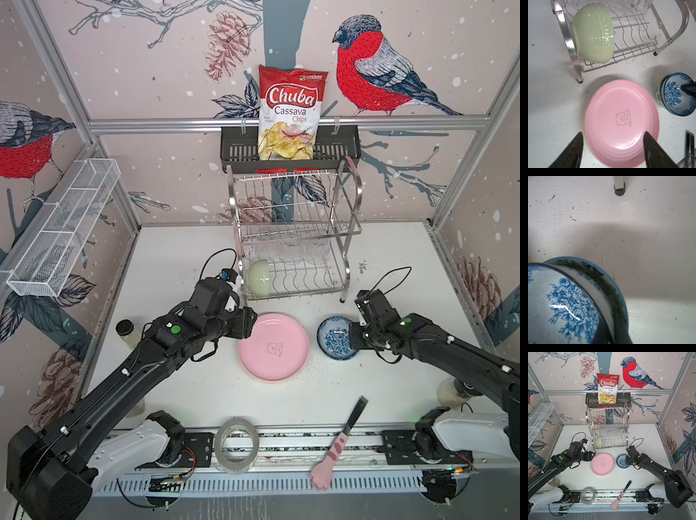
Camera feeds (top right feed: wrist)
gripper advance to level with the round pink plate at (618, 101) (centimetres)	16
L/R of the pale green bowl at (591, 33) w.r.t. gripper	left
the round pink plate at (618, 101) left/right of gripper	right
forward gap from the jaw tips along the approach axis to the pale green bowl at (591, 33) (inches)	5
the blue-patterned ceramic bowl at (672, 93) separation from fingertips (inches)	12
